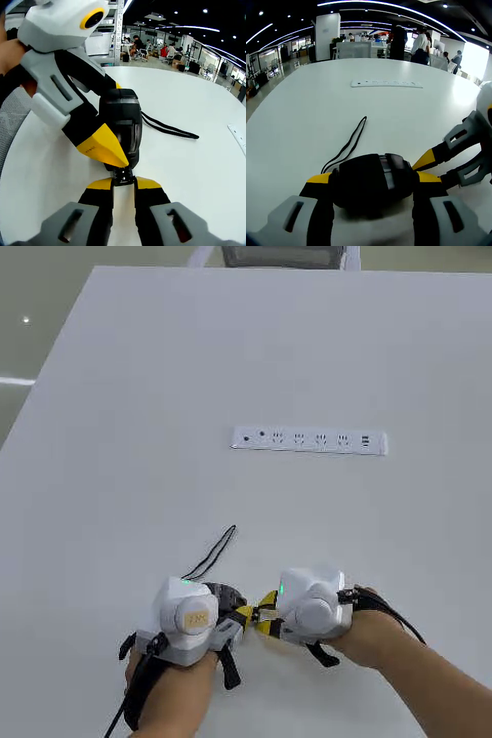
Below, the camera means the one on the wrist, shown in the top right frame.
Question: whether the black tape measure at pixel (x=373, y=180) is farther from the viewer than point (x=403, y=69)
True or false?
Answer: false

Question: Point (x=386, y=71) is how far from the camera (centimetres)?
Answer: approximately 51.8 cm

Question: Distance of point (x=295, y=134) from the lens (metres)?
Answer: approximately 0.197 m

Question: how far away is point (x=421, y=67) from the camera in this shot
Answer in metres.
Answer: approximately 0.758 m

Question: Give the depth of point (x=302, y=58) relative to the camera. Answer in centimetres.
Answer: approximately 389.8 cm

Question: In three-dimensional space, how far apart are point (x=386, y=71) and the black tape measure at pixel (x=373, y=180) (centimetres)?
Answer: approximately 55.3 cm

